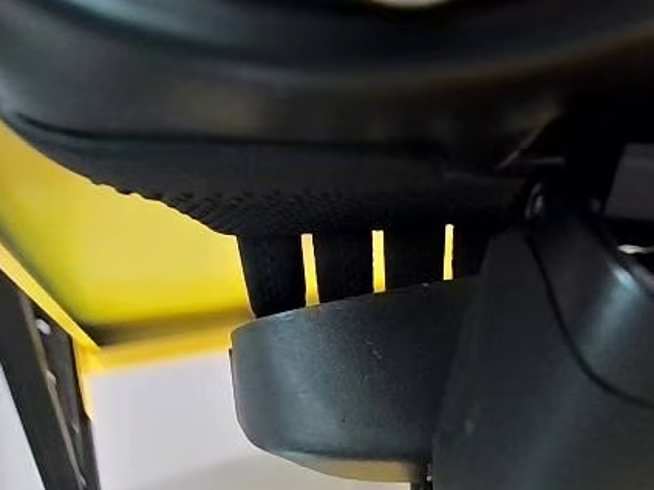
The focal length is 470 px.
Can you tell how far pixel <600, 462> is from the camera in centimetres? 6.2 cm
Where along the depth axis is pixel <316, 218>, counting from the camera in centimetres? 9.4 cm
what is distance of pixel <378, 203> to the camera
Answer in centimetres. 7.8 cm
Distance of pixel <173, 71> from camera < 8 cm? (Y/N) Y
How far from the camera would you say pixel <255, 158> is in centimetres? 6.8 cm
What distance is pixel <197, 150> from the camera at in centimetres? 6.8 cm
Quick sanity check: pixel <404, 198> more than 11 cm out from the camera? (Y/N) N
